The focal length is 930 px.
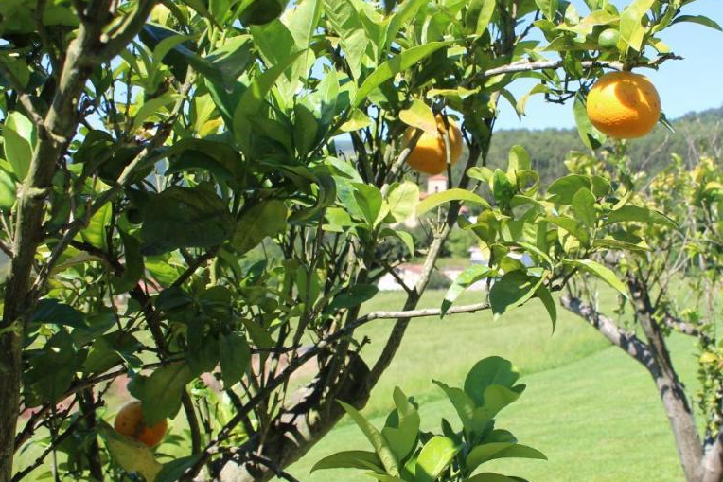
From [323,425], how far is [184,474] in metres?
0.22

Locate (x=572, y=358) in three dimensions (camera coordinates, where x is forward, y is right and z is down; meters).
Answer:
(20.24, 4.62, 2.57)

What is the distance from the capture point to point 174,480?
121 centimetres

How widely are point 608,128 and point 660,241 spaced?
4692 mm

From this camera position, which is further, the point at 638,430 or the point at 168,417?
the point at 638,430

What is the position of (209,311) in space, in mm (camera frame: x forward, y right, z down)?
(1139, -181, 84)

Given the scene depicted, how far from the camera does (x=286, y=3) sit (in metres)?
0.73

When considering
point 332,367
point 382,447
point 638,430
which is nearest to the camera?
point 382,447

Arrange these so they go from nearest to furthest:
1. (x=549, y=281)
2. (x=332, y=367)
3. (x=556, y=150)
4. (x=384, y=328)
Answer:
1. (x=549, y=281)
2. (x=332, y=367)
3. (x=384, y=328)
4. (x=556, y=150)

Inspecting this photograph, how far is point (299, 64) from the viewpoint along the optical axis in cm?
101

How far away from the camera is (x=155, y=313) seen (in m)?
1.18

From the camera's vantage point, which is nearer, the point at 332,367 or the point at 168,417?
the point at 168,417

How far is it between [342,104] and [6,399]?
0.44 m

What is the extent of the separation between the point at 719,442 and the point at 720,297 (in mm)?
1786

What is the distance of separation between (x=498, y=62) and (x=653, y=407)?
13.3 m

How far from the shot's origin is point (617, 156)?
5265 millimetres

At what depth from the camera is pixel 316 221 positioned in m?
1.10

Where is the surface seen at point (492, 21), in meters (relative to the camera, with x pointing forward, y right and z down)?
(1.54, 0.22, -0.37)

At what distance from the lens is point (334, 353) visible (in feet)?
4.88

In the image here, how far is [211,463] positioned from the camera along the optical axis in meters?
1.43

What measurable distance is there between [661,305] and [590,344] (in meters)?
15.7

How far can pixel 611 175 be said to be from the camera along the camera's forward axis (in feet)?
19.3

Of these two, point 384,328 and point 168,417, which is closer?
point 168,417
